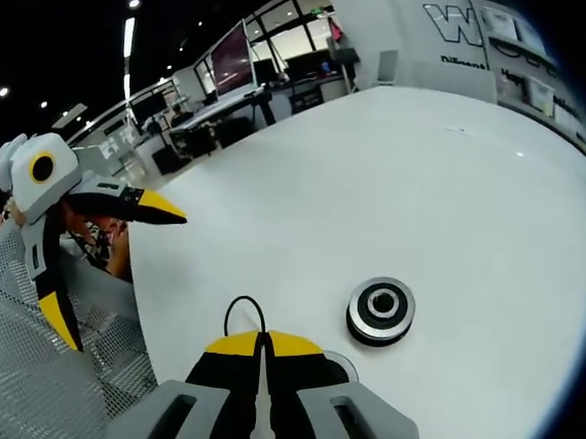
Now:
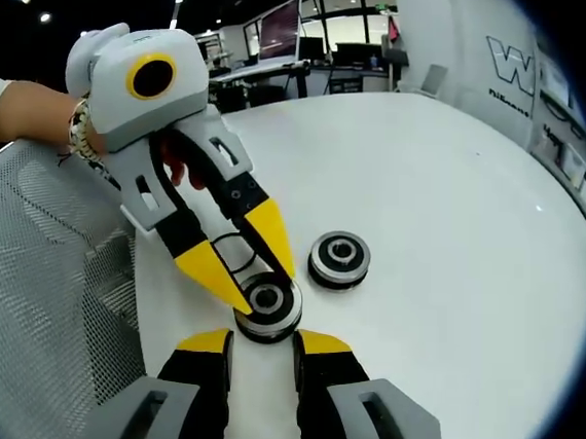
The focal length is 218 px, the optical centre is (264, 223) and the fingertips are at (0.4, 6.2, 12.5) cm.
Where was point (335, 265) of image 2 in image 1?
[381, 322]
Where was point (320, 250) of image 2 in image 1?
[359, 309]
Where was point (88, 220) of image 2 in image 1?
[86, 306]
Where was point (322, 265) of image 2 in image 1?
[366, 327]
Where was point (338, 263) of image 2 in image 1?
[384, 319]
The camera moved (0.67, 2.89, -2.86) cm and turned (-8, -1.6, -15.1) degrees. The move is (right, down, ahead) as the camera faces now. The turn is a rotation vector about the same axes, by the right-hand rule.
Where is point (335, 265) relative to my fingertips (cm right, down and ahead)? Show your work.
Same point in image 1: (381, 322)
Lens distortion: too large to triangulate
Depth ≈ 13.5 cm
Right of the camera ≈ 4.7 cm
Down from the camera ≈ 2.7 cm
From the fingertips = (right, down, depth) - fingertips = (4.7, 2.7, 13.5) - (0.4, 6.2, 12.5) = (4.3, -3.5, 1.0) cm
If I closed now, would that point be between the fingertips? no
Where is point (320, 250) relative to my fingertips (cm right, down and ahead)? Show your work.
Same point in image 1: (359, 309)
Lens distortion: too large to triangulate
Depth ≈ 14.6 cm
Right of the camera = (x - centre x) · depth / focal length = (320 - 264) · 14.6 / 218 = 3.8 cm
Down from the camera = (y - centre y) · depth / focal length = (250 - 223) · 14.6 / 218 = 1.8 cm
From the fingertips = (right, down, depth) - fingertips = (3.8, 1.8, 14.6) - (0.4, 6.2, 12.5) = (3.4, -4.4, 2.1) cm
If I closed now, would that point be between the fingertips? no
